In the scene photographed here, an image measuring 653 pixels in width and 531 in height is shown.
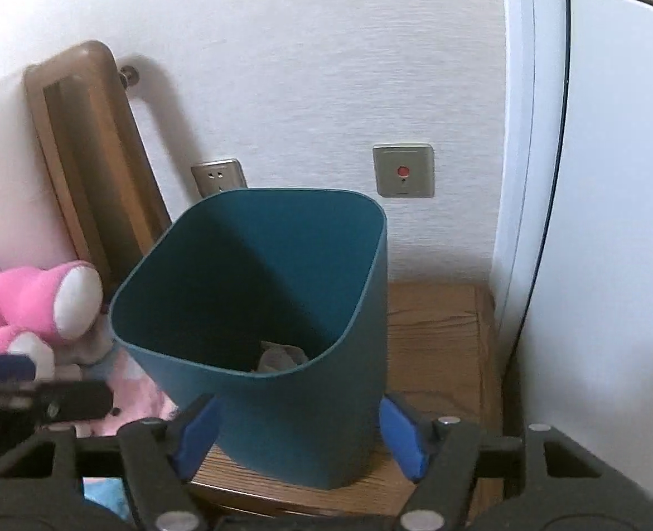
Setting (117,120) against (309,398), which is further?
(117,120)

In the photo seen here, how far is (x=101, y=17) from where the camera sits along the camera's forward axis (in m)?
0.431

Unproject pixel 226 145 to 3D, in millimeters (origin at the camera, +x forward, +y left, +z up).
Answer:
(575, 146, 181)

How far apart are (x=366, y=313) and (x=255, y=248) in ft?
0.697

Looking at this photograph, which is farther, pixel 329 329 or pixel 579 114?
pixel 329 329

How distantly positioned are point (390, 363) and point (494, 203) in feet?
0.939

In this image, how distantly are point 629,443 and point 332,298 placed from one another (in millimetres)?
361

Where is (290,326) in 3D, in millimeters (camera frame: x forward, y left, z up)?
(528, 47, -80)

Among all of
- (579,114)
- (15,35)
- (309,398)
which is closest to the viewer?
(309,398)

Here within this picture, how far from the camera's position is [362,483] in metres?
0.434

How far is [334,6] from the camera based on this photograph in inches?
16.51

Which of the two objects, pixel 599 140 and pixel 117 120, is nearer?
pixel 599 140

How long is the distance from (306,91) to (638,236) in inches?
16.65

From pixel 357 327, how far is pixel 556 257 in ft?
1.149

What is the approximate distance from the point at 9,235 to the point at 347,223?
61.8 cm

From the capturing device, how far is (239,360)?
511mm

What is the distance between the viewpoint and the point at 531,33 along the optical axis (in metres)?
0.351

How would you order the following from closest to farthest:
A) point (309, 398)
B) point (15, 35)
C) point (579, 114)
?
point (309, 398) → point (579, 114) → point (15, 35)

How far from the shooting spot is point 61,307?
514 mm

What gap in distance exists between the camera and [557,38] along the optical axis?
1.113 ft

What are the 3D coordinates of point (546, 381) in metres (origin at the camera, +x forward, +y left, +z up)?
(0.485, -0.308, -0.153)

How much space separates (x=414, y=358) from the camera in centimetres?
55.5

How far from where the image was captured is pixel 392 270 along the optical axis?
693 millimetres
